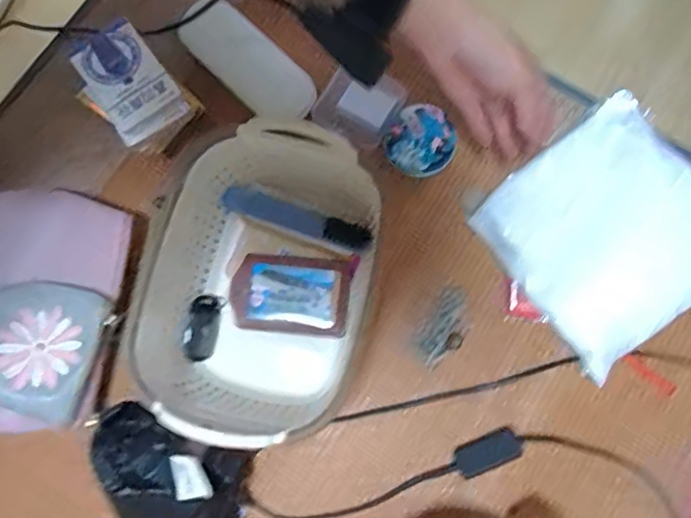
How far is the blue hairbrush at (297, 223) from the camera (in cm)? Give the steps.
Edge pixels: (222, 193), (371, 244)
True size parallel to the image plane ≈ 14.4 cm
Apparent size = sqrt((371 - 222)^2 + (244 - 193)^2) = 157 px
Focal length ≈ 600 px
Depth = focal length * true size / apparent size = 600 * 14.4 / 157 = 55.0 cm
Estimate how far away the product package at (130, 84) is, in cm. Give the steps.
Edge pixels: (84, 41), (165, 146)
True size parallel to the image plane ≈ 11.6 cm
Apparent size = sqrt((165 - 84)^2 + (146 - 41)^2) = 133 px
Depth = focal length * true size / apparent size = 600 * 11.6 / 133 = 52.3 cm
